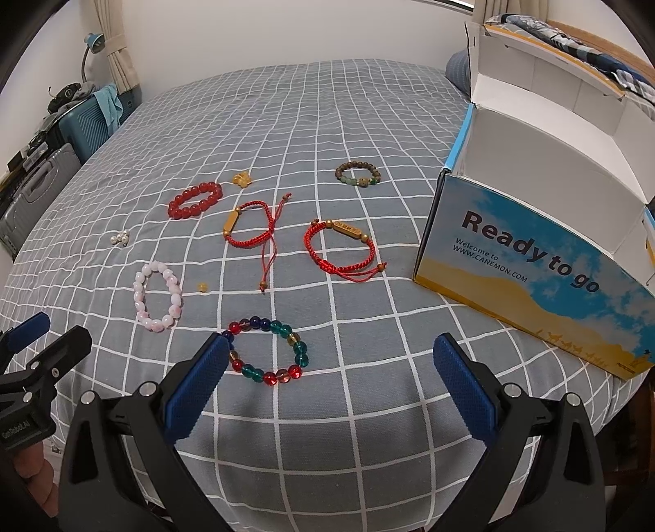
From the camera, the surface at <396, 163> is more distant than the surface at <439, 320> by 15 centimeters.
Between the surface at <494, 391> and the surface at <248, 276>, the distance is 20 centimeters.
Measured from the camera, the surface at <494, 391> is 6 centimeters away.
The surface at <490, 259> and the surface at <468, 338> are 7 centimeters apart.
Judging by eye, the surface at <490, 259> is 16 centimeters from the camera.
The camera is separated from the surface at <316, 63> by 82 centimeters.
